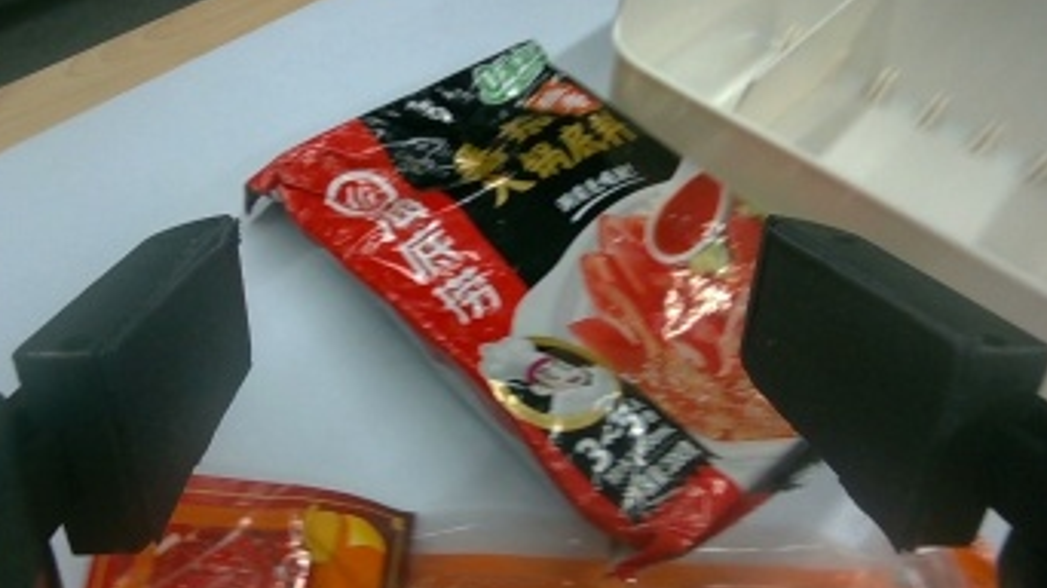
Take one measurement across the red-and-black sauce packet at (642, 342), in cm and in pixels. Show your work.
Real size ≈ 19.5 cm
Edge pixels: (384, 106), (791, 478)
Apparent size = √((791 − 384)² + (478 − 106)²) = 551 px
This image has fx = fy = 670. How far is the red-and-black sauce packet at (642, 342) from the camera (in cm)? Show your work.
Distance = focal length × real size / apparent size = 670 × 19.5 / 551 = 23.7 cm
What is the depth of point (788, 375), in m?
0.093
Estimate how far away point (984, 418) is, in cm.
6.9
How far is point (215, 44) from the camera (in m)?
0.365
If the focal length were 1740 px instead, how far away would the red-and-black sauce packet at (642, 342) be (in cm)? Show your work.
Distance = focal length × real size / apparent size = 1740 × 19.5 / 551 = 61.6 cm
